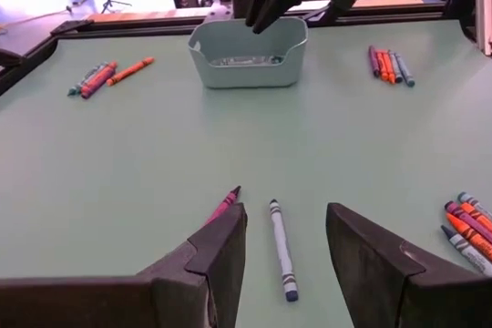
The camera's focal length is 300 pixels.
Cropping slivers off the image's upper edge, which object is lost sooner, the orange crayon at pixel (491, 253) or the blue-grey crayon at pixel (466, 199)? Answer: The blue-grey crayon.
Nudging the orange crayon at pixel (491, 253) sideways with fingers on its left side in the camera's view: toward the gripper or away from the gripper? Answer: Away from the gripper.
